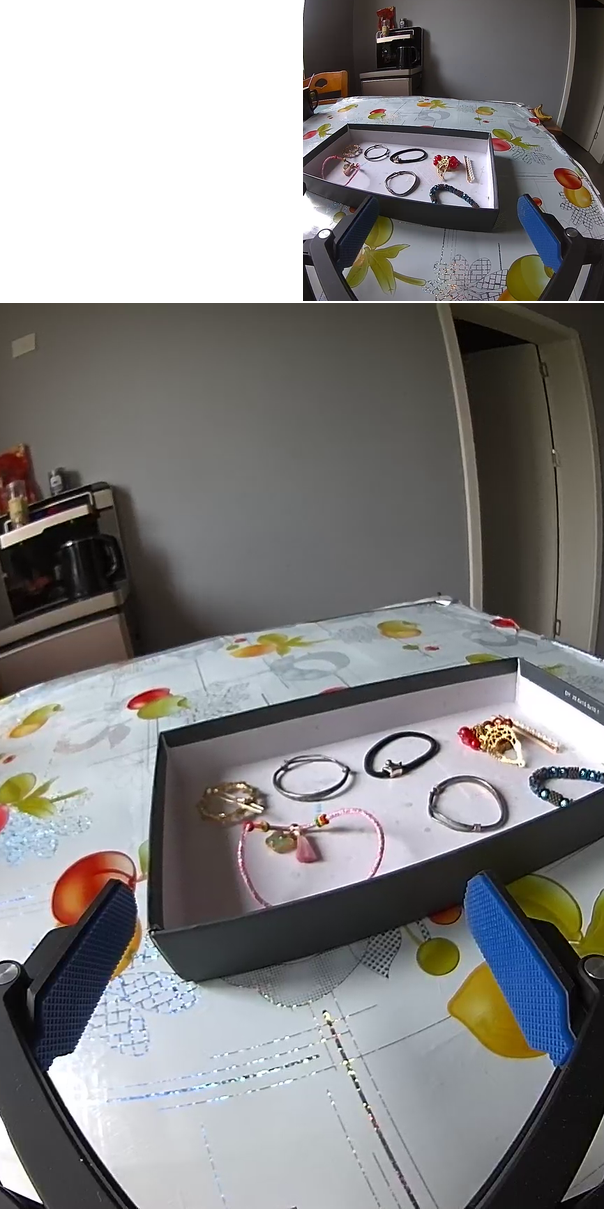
Let me know the depth of the cabinet at x=398, y=50. (Unit: inches) Return JSON.
Answer:
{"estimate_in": 44.1}
Nearer to camera: the wooden chair at x=328, y=85, or the shallow dark box at x=420, y=212? Return JSON.
Answer:
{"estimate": "shallow dark box"}
Pick the nearer of the spot at x=443, y=231 and the pearl clip at x=468, y=168. Return JSON.
Answer:
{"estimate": "spot at x=443, y=231"}
What distance separates the spot at x=542, y=77 from the camera in inches? Return JSON.
Answer:
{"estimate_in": 49.9}
